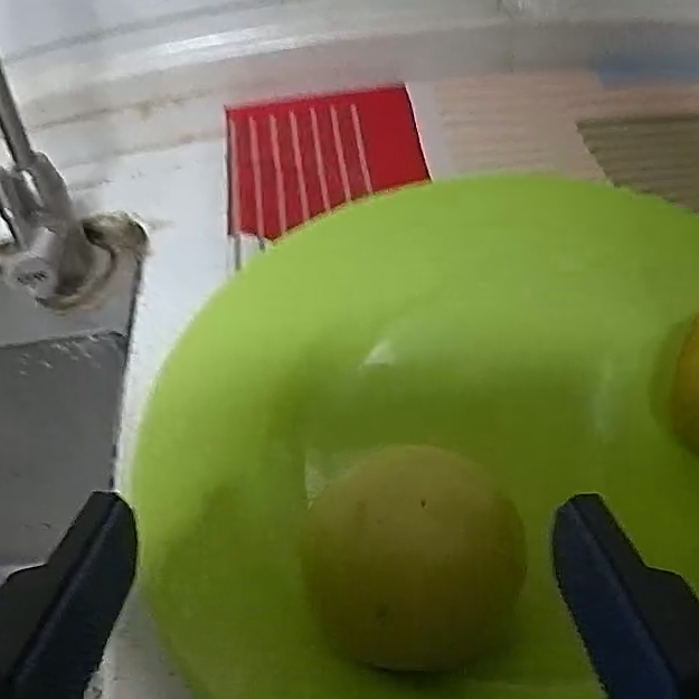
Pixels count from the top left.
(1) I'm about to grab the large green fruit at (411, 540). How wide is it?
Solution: roughly 4.6 centimeters
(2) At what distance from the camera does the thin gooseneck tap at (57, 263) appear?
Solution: roughly 25.2 centimeters
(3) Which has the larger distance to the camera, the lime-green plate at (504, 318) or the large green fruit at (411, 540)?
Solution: the lime-green plate
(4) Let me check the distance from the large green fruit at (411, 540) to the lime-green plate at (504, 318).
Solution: roughly 11.1 centimeters
